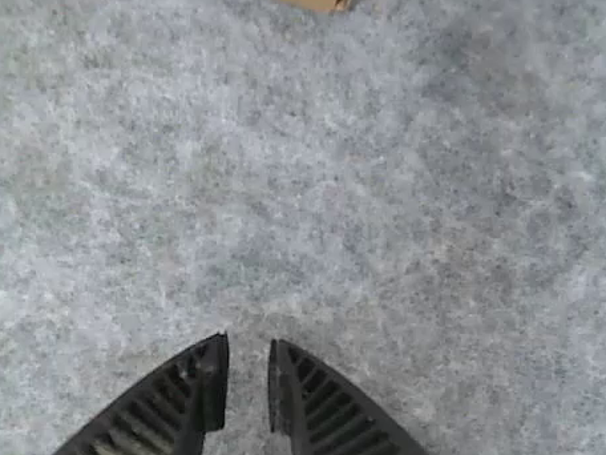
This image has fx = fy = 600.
### Report the depth value at the point at 100,65. Round it.
14 centimeters

### Report the depth value at the point at 564,99. Round it.
15 centimeters

### Report the depth value at the point at 24,286. Round it.
13 centimeters

